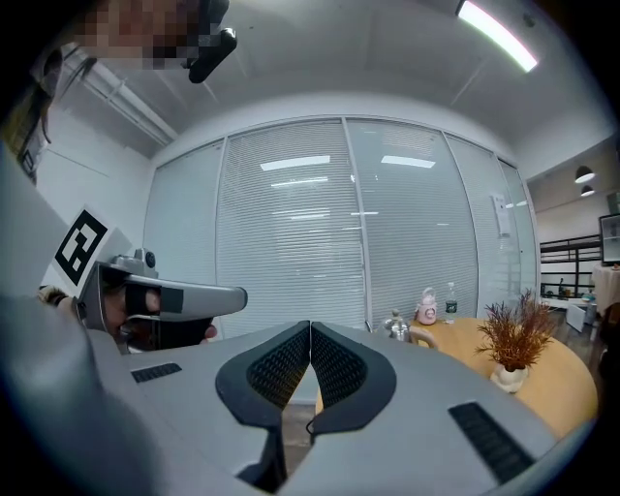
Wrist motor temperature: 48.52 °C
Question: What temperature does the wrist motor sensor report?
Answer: The wrist motor sensor reports 48.52 °C.

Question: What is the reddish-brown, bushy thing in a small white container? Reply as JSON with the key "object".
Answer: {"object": "potted plant"}

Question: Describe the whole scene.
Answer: A fisheye view from a gripper shows an indoor space with a long glass partition covered by blinds. A rounded wooden table on the right holds a plant in a white pot, a pink container, a bottle and a shiny metal item. On the left, a person is partly visible near a grey device with a black-and-white square marker.

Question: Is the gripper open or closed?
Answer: The gripper is closed, with its fingertips touching.

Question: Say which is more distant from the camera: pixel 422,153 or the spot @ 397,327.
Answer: Pixel 422,153

